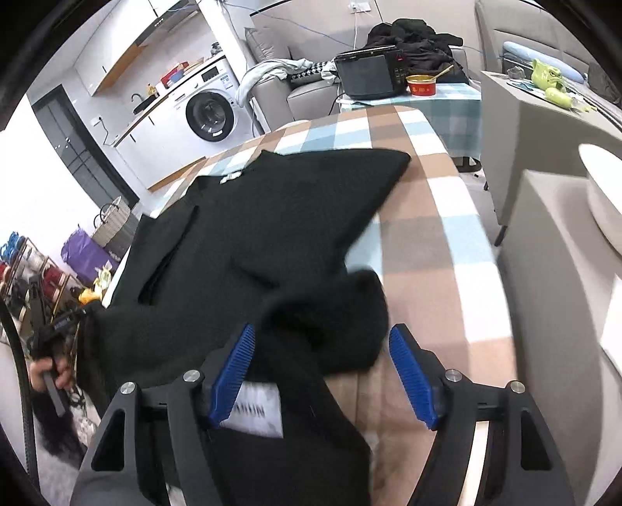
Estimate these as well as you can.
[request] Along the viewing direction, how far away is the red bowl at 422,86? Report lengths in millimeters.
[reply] 666
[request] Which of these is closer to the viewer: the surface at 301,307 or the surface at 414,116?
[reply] surface at 301,307
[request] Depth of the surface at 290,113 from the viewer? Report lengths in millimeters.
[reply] 1540
